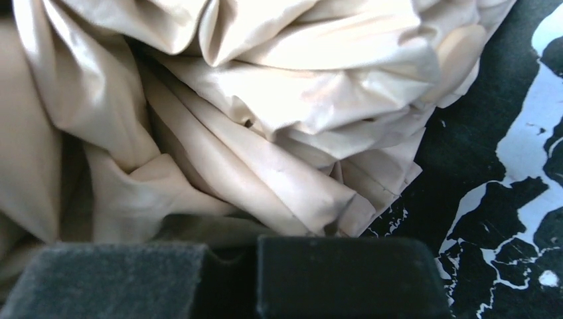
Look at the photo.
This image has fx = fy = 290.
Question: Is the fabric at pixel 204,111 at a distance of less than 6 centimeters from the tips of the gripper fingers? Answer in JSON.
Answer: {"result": false}

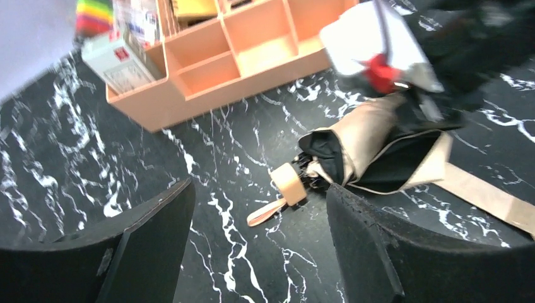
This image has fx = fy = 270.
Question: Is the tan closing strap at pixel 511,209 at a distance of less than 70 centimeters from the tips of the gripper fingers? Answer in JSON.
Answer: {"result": true}

